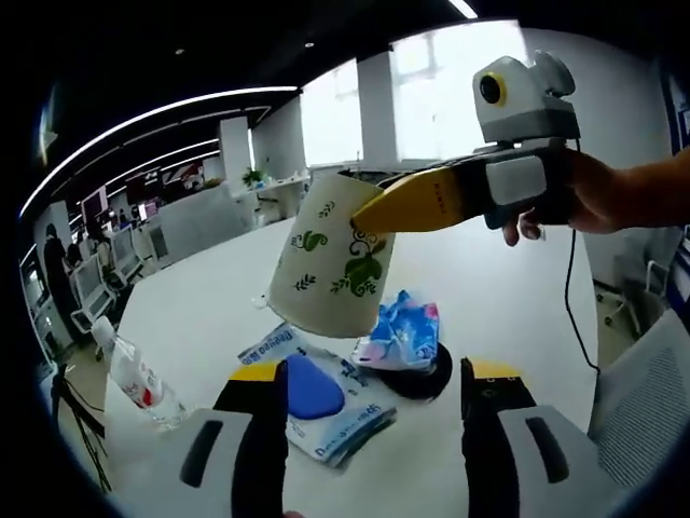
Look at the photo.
I want the one farther from the camera, the point at (317,340) or the point at (326,278).
Answer: The point at (317,340) lies farther out.
I want the one farther from the camera, the point at (411,71) or the point at (457,249).
Answer: The point at (411,71) lies farther out.
I want the one farther from the camera, the point at (500,411) or the point at (294,400).
Answer: The point at (294,400) lies farther out.
How far away from the viewer does the point at (207,249) sit?
Answer: Maybe 772 millimeters.
